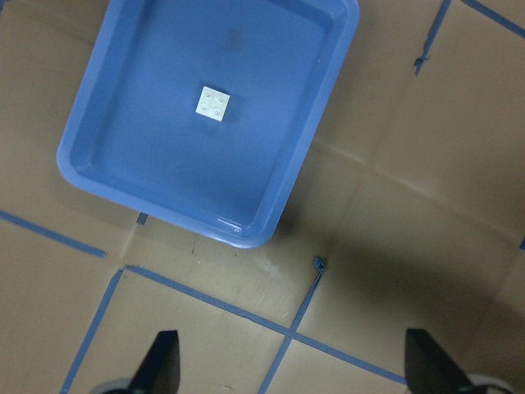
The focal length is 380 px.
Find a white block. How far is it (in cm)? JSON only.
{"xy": [212, 104], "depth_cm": 46.6}
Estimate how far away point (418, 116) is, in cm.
49.2
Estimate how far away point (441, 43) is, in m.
0.481
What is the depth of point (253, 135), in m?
0.478
